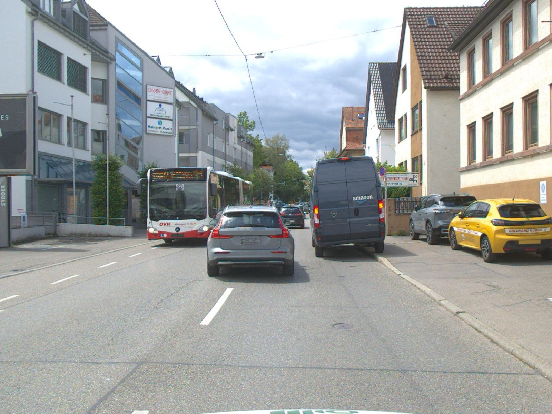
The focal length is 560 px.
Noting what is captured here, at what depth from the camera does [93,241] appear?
23.9 meters

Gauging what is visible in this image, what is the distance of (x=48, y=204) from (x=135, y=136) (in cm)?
1390

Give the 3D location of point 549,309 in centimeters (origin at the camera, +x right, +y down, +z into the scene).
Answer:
(394, 141, 797)

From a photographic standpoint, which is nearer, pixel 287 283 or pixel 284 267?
pixel 287 283

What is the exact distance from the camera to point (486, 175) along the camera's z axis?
804 inches

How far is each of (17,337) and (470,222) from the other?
11.8 metres

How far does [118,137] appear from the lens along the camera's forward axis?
36987mm

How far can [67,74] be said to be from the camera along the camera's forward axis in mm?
31137

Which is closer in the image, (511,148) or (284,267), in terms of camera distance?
(284,267)

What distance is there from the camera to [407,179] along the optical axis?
97.5 feet

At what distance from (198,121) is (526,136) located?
48.0m

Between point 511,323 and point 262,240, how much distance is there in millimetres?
5152

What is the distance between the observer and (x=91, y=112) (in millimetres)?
34135

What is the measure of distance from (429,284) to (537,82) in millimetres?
8783

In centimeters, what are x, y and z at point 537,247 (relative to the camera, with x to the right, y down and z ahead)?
(616, 90, 1303)

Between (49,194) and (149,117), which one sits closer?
(49,194)

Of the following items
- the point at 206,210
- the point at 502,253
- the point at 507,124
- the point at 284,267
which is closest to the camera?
the point at 284,267

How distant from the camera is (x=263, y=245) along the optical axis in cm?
1097

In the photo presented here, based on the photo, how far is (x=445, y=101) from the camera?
1148 inches

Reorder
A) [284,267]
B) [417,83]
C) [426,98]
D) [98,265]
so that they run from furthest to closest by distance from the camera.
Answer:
[417,83] > [426,98] > [98,265] > [284,267]

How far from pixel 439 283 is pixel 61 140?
25.7 metres

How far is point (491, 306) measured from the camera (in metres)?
8.27

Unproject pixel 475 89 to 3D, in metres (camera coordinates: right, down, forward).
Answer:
(7.71, -4.34, 21.38)
